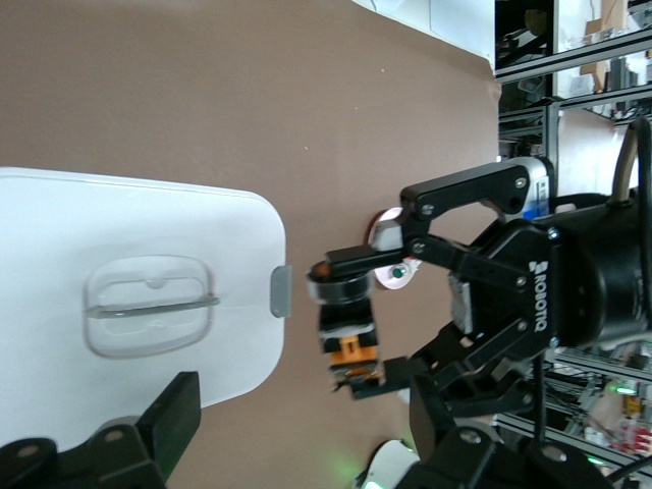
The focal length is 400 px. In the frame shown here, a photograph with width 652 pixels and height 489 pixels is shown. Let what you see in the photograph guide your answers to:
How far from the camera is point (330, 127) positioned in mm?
736

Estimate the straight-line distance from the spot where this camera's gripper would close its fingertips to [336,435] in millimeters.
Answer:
707

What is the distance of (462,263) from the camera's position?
0.219 m

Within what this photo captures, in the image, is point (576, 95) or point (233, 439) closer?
point (233, 439)

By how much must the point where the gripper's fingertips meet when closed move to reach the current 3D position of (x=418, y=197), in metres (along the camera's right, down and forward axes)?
(0.060, -0.091, 0.057)

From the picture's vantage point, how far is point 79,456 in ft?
0.342

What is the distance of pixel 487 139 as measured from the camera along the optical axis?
120.9 centimetres

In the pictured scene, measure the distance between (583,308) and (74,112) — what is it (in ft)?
1.725

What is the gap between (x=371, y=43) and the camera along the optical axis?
0.803m

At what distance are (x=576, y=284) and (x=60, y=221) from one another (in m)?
0.374

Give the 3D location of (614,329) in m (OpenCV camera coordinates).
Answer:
(0.149, 0.042, 0.204)

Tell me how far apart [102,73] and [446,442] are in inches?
21.13

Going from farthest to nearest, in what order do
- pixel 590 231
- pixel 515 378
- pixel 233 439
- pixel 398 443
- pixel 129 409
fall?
1. pixel 398 443
2. pixel 233 439
3. pixel 129 409
4. pixel 515 378
5. pixel 590 231

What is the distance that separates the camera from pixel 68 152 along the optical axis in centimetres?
44.7

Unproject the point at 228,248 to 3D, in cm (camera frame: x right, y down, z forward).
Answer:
(-11.0, -0.1, 43.4)

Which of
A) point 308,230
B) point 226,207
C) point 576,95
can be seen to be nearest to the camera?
point 226,207

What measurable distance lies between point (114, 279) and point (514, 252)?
0.326m

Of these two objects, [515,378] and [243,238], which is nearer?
[515,378]

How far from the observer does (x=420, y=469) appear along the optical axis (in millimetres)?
88

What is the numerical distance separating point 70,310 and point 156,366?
3.81 inches

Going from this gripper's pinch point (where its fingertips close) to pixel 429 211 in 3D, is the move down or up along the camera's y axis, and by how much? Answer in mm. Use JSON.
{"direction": "up", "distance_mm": 83}

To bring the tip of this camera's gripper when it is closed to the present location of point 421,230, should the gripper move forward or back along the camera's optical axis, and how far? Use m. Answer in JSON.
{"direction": "forward", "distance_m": 0.061}

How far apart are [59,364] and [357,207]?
58.0cm

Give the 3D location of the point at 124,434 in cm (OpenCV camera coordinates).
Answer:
(-5.6, 5.1, 10.7)

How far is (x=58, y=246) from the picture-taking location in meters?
0.321

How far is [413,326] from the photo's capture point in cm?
93.6
